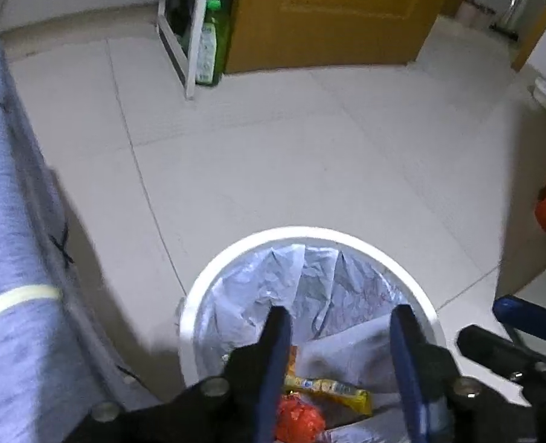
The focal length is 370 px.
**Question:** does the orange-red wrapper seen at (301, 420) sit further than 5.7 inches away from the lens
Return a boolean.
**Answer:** true

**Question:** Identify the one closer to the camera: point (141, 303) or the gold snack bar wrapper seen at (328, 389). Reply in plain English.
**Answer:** That would be the gold snack bar wrapper seen at (328, 389).

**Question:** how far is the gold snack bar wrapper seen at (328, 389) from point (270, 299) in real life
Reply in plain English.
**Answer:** Roughly 4.8 inches in a straight line.

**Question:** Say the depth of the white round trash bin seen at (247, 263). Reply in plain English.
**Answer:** It's about 13.9 inches away.

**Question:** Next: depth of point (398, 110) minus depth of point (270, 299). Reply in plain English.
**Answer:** Point (398, 110) is 26.3 inches farther back.

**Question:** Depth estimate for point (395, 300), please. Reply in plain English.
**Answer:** It's about 14.2 inches away.

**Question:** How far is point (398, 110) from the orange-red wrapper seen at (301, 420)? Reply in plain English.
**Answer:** About 39.0 inches.

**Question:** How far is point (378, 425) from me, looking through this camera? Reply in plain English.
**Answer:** It's about 11.9 inches away.

